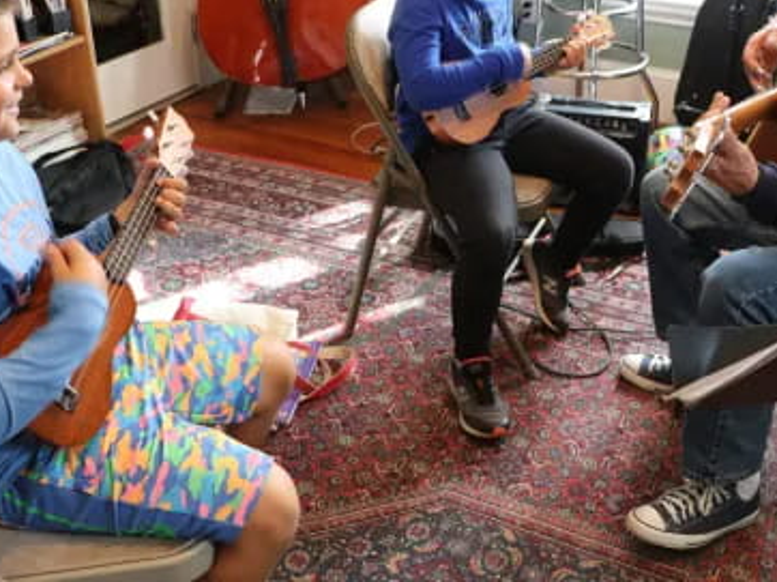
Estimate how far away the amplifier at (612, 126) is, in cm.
260.7
